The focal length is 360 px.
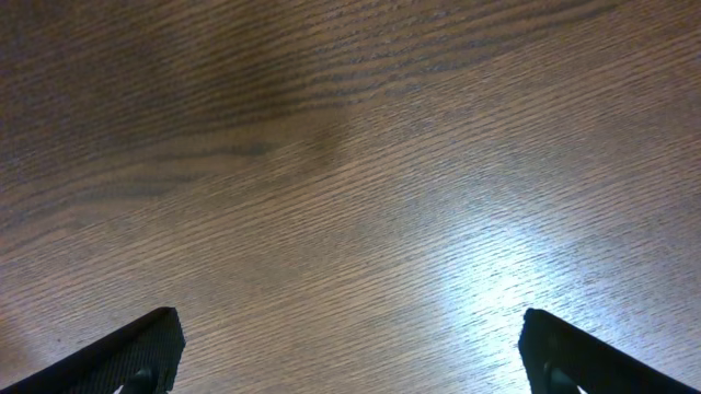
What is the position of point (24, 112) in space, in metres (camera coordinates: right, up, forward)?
(-0.147, 0.038, 0.161)

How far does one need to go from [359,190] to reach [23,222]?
164mm

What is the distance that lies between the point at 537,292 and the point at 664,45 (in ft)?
0.431

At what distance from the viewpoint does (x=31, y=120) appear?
162mm

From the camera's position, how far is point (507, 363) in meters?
0.193

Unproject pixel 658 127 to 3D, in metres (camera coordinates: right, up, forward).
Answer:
(0.151, 0.033, 0.171)

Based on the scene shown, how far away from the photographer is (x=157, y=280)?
178 mm

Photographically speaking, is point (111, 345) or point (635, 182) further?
point (635, 182)

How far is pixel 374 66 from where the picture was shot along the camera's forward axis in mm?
162

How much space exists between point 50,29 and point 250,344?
174mm

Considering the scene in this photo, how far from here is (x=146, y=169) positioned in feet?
0.550

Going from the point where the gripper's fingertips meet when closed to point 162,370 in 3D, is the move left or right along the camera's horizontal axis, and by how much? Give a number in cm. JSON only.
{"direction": "left", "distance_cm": 4.5}

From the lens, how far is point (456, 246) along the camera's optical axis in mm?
179

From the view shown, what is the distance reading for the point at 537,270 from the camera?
0.183 meters

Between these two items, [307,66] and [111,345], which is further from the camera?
[307,66]

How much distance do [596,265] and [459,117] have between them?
0.353ft

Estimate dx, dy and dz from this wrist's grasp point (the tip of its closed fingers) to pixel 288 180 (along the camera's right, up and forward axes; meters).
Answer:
(-0.028, 0.042, 0.076)

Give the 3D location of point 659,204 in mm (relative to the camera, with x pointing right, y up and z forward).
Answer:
(158, -4, 178)

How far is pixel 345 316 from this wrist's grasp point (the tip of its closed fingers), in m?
0.095

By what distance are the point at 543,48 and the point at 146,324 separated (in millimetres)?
186

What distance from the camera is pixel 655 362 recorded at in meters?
0.196

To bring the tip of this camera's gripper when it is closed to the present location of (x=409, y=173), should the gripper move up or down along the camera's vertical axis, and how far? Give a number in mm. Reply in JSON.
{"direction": "up", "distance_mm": 46}

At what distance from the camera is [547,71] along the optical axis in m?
0.164

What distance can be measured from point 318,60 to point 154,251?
12.2 centimetres
